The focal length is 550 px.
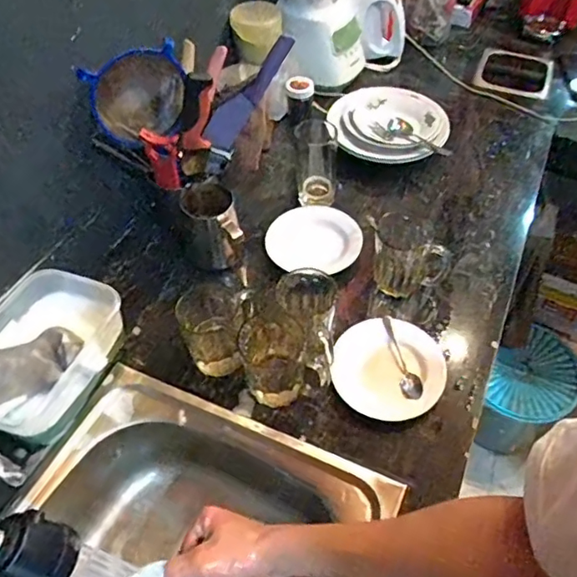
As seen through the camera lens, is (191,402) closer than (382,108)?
Yes

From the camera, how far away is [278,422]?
691 millimetres

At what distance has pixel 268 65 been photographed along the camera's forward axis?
747mm

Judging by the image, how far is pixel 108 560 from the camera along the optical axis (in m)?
0.70

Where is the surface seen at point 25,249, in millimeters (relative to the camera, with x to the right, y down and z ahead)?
(-357, -55, 781)

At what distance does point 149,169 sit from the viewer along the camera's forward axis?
2.618ft

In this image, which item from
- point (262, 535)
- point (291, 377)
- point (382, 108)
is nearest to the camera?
point (262, 535)

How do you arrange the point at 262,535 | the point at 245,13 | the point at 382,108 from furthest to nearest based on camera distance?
the point at 382,108 > the point at 245,13 > the point at 262,535

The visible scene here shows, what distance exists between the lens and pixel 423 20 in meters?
1.21

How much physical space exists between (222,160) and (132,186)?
13.4 cm

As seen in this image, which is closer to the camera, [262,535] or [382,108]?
[262,535]

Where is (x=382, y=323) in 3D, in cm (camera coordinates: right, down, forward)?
(13.2, 4.8, 76.0)

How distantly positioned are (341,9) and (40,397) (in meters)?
0.89

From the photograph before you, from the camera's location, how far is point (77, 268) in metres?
0.81

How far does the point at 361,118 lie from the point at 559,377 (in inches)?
35.04

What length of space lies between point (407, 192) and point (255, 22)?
1.300ft

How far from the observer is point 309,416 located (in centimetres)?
69.6

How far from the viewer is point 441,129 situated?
39.00 inches

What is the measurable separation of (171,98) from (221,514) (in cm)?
55.2

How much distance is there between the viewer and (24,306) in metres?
0.75

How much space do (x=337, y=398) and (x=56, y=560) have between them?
1.238ft

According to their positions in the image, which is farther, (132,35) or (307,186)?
(307,186)

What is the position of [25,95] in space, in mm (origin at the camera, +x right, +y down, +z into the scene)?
(-336, -248, 722)
